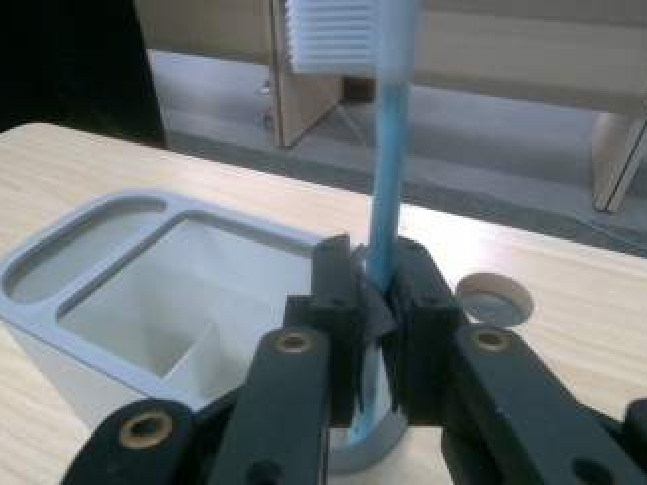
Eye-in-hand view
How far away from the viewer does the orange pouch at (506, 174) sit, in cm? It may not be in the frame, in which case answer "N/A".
N/A

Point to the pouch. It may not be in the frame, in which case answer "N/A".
N/A

